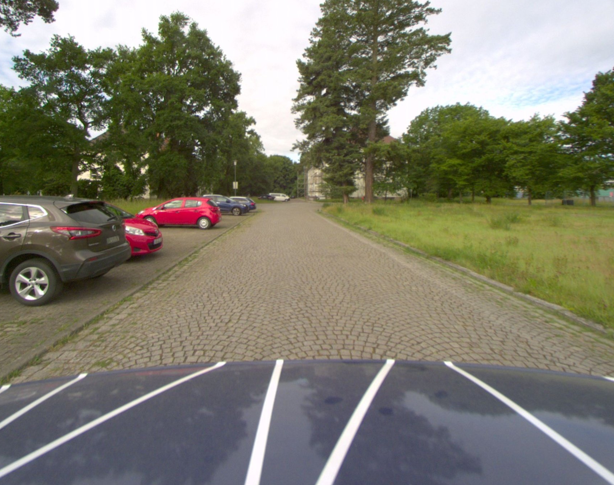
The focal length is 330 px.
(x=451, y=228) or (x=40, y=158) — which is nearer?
(x=451, y=228)

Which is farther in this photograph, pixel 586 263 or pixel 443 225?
pixel 443 225

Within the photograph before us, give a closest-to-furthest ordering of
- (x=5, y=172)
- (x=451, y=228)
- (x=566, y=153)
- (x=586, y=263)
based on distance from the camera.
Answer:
(x=586, y=263), (x=451, y=228), (x=566, y=153), (x=5, y=172)

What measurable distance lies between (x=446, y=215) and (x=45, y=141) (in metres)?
36.3

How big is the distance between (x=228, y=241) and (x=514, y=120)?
4143 centimetres

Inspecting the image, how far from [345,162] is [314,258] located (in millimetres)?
29306

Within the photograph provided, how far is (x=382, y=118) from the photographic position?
1416 inches

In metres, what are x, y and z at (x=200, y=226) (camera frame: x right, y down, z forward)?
(-4.94, -0.74, 14.69)

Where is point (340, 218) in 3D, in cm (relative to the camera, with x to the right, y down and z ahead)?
(211, -164, 2185)

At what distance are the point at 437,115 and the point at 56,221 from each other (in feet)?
204

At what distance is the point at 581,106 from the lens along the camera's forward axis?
27341 mm

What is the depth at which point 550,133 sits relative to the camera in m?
34.4

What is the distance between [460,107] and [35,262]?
65.8 metres

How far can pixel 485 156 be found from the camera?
124ft

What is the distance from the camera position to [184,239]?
40.3 ft

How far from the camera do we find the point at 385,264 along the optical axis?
26.5ft

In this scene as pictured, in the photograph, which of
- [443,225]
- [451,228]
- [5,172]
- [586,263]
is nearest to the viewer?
[586,263]

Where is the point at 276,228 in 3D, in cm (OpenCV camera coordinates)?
(-155, -72, 1583)

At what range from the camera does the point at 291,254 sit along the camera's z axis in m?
9.28

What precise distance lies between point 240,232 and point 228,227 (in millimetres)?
2564

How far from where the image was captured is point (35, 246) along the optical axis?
14.3 ft

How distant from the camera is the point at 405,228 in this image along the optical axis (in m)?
14.5

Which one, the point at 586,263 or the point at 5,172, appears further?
the point at 5,172
